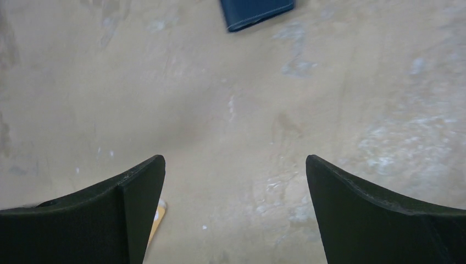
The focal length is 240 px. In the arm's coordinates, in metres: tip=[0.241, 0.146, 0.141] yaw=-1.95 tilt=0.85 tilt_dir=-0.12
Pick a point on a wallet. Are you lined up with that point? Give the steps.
Wallet: at (245, 12)
Going straight down, the gripper lands at: (267, 140)
Offset right in the picture ≈ -0.019 m
Offset up in the picture ≈ 0.132 m
Picture right, in the arm's axes = (cos(yaw), sin(yaw)) = (cos(-1.95), sin(-1.95)) = (-0.370, -0.929)
Picture up, in the arm's axes = (-sin(yaw), cos(yaw)) = (0.929, -0.370)
Move = offset right × picture right + offset up × picture up = -0.019 × (-0.370, -0.929) + 0.132 × (0.929, -0.370) = (0.130, -0.031) m
New position = tip + move = (0.241, 0.146) + (0.130, -0.031) = (0.371, 0.115) m
Distance to move = √(0.130² + (-0.031)²) = 0.134 m
Lined up (within 0.02 m)? 0.134 ≥ 0.02, so no
